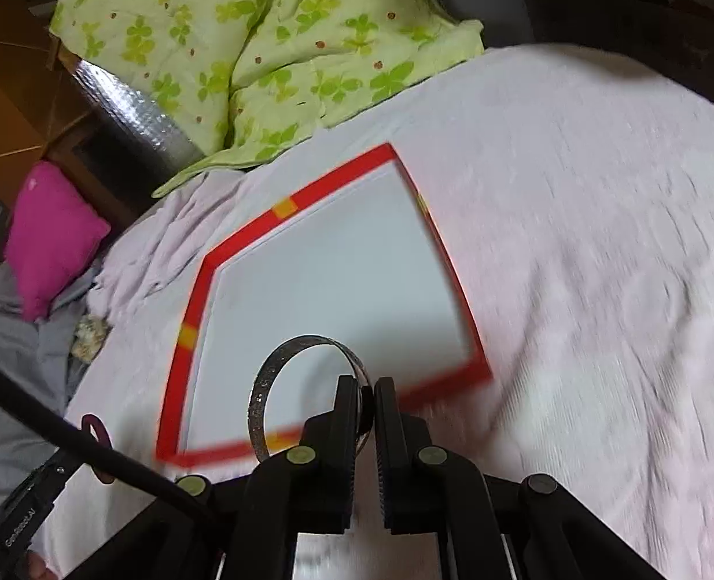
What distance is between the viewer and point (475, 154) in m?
0.32

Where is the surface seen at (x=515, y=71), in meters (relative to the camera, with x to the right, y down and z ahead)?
(0.221, -0.307, 0.395)

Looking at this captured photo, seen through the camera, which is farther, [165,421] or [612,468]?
[165,421]

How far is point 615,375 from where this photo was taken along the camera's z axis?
144mm

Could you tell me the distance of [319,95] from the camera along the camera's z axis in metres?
0.67

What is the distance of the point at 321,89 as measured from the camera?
2.192 ft

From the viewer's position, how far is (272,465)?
2.88 inches

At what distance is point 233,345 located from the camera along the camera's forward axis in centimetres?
31.6

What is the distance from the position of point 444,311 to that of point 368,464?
0.11 metres

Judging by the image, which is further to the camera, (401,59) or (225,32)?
(225,32)

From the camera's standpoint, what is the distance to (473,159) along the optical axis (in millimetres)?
312

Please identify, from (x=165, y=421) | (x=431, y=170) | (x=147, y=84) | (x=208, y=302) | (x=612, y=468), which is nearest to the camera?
(x=612, y=468)

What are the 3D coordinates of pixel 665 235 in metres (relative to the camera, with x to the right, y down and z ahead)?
(0.201, -0.036, 0.165)

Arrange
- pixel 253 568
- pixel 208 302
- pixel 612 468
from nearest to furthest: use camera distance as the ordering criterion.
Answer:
pixel 253 568, pixel 612 468, pixel 208 302

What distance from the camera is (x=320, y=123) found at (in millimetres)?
601

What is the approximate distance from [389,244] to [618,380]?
0.20m

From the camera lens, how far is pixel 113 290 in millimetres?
655

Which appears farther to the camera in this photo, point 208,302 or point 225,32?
point 225,32

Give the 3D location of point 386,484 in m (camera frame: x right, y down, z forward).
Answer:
(0.007, 0.045, 0.073)

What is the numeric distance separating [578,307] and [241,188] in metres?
0.60

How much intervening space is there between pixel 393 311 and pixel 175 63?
3.012ft

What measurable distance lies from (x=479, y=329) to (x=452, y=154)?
0.686ft

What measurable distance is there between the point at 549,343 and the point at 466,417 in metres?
0.06
